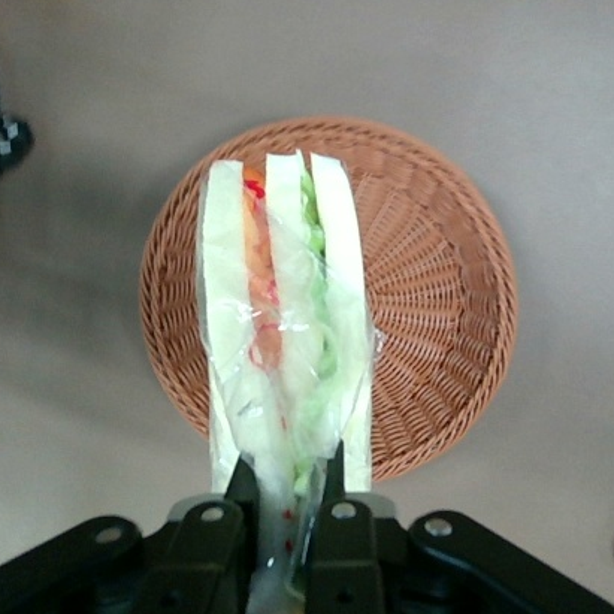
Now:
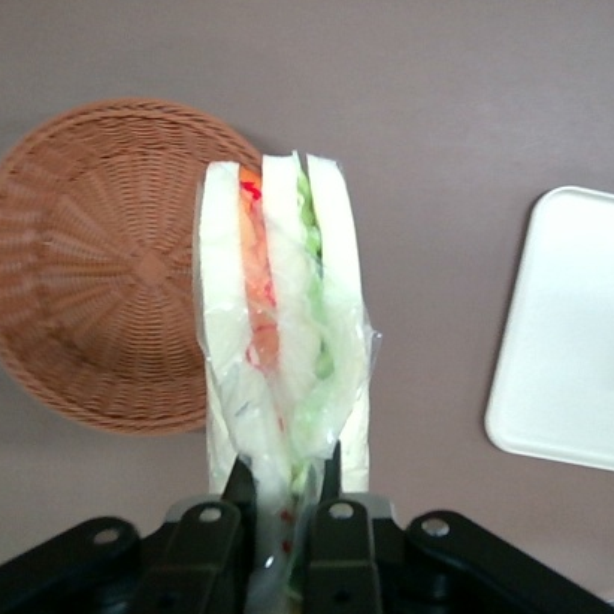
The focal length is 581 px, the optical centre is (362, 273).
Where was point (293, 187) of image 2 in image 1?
moved
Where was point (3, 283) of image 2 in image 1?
[175, 280]
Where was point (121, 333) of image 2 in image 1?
hidden
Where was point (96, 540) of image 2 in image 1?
on the gripper
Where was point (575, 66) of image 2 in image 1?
out of view
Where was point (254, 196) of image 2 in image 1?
moved
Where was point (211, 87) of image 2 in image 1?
[451, 121]
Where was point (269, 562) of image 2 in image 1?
moved
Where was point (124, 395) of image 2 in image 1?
hidden
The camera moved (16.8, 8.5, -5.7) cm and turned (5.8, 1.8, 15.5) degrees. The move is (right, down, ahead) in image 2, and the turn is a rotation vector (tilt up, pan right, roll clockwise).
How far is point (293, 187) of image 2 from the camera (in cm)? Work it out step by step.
In image 1: it moved, so can't triangulate
Estimated depth ≈ 19.8 cm
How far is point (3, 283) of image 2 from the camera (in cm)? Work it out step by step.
In image 1: (175, 280)
Lens distortion: small
Corrected for the turn = (175, 280) rotated by (-5.8, -1.8, -15.5) degrees = (170, 392)
Parallax in x = 170 − 3 = 167 px
Pixels from centre = 170 − 362 = -192 px
Depth = (focal length × move right − pixels from centre × move ahead) / parallax = (581 × 16.8 − (-192) × (-5.7)) / 167 = (9760.8 − 1094.4) / 167 = 8666.4 / 167 = 51.9 cm
